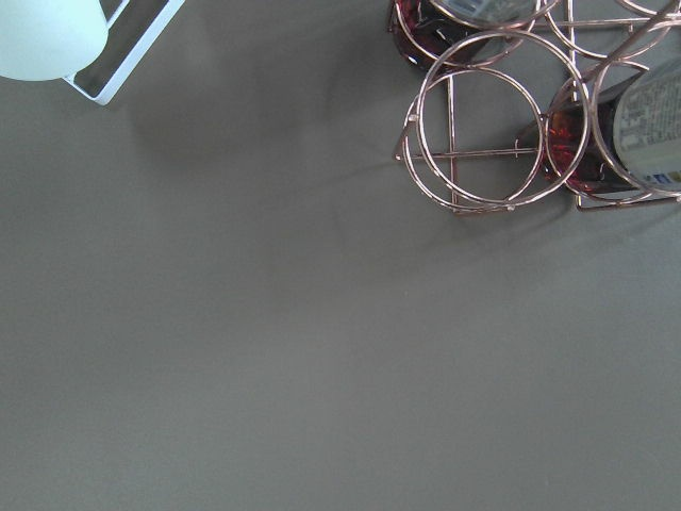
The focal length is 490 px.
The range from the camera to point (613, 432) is 14.4in.
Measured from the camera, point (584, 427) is 14.4in away.
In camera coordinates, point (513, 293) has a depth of 14.3in.
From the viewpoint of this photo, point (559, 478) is 14.4in away.
